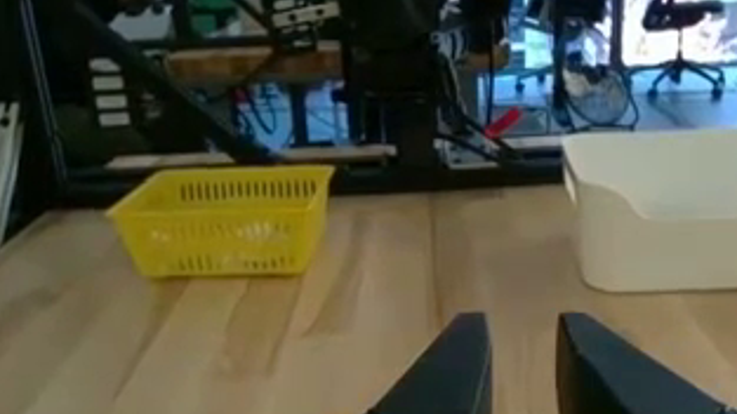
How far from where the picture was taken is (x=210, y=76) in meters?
1.825

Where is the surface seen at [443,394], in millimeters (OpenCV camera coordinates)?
(8, 19, 78)

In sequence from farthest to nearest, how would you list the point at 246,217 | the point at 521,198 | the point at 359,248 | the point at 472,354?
1. the point at 521,198
2. the point at 359,248
3. the point at 246,217
4. the point at 472,354

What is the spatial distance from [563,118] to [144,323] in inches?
128.02

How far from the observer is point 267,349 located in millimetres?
489

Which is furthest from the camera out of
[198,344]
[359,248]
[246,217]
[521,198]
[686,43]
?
[686,43]

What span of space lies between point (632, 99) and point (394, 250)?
357.0 centimetres

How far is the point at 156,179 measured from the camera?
66.1cm

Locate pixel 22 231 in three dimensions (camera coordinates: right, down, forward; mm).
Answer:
(-311, 23, 742)

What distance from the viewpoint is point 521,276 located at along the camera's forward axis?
55.9 centimetres

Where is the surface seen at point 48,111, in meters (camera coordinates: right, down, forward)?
(-0.295, -0.088, 0.762)

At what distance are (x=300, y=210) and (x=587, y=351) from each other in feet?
1.571

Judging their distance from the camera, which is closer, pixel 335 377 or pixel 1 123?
pixel 335 377

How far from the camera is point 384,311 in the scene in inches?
20.63

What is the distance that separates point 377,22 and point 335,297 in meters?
0.202

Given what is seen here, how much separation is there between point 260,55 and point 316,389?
1.494 m

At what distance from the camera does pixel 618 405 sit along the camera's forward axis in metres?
0.077

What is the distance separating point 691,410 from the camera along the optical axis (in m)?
0.072

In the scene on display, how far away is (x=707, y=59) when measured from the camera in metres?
4.222

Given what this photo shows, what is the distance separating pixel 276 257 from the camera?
58.3 centimetres

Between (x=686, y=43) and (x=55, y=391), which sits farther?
(x=686, y=43)

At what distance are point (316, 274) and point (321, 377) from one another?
0.151 m

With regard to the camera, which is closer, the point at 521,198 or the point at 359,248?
the point at 359,248
